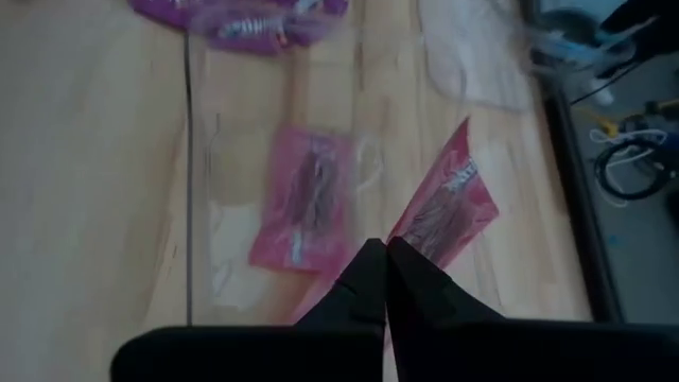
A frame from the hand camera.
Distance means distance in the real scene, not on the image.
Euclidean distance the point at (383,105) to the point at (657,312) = 75 inches.
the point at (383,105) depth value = 13 inches.
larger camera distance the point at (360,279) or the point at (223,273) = The point at (223,273).
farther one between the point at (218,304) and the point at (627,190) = The point at (627,190).
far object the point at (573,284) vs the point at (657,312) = The point at (657,312).
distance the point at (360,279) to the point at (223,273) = 7 inches.
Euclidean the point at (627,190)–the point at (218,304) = 84 inches.
